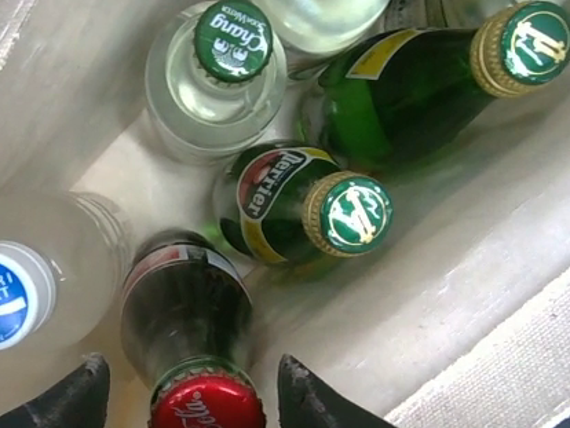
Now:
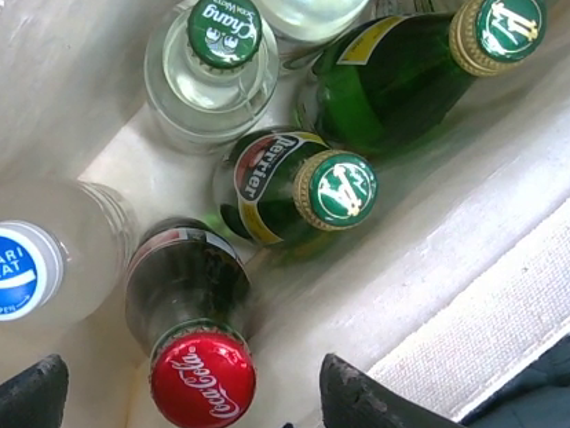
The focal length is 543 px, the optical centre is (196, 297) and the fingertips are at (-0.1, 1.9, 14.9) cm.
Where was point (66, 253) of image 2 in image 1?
[59, 274]
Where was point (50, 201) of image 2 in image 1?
[43, 218]
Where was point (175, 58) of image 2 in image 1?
[178, 67]
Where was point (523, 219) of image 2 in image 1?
[551, 261]
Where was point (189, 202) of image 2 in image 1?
[187, 214]
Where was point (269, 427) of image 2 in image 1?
out of view
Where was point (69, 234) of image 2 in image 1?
[62, 255]
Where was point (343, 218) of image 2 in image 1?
[355, 244]
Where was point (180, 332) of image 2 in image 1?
[183, 373]
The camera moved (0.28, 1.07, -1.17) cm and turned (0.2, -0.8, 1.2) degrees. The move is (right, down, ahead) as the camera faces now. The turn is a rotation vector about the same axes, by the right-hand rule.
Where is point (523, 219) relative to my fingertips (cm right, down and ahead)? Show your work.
Match in image 1: (551, 261)
Lens distortion: small
Corrected for the turn = (551, 261) rotated by (-0.2, 0.8, -1.2) degrees = (561, 255)
Parallax in x = 561 - 523 = 38 px
Pixels from centre = 561 - 196 = 365 px
Depth = (focal length · move right - pixels from centre · move ahead) / parallax = (543 · 0.28 - 365 · (-1.17)) / 38 = (152.04 - (-427.05)) / 38 = 579.09 / 38 = 15.2 cm
Right of the camera = (x - centre x) · depth / focal length = (523 - 196) · 15.2 / 543 = 9.2 cm
Down from the camera = (y - centre y) · depth / focal length = (219 - 297) · 15.2 / 543 = -2.2 cm
From the fingertips = (right, down, depth) - fingertips = (9.2, -2.2, 15.2) - (-0.1, 1.9, 14.9) = (9.3, -4.1, 0.3) cm
Between the fingers? no
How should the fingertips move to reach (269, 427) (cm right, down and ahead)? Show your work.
Match in image 1: out of view, so can't triangulate
Depth ≈ 16.0 cm
Right of the camera = (x - centre x) · depth / focal length = (269 - 196) · 16.0 / 543 = 2.2 cm
Down from the camera = (y - centre y) · depth / focal length = (427 - 297) · 16.0 / 543 = 3.8 cm
From the fingertips = (right, down, depth) - fingertips = (2.2, 3.8, 16.0) - (-0.1, 1.9, 14.9) = (2.3, 1.9, 1.1) cm
Between the fingers? no
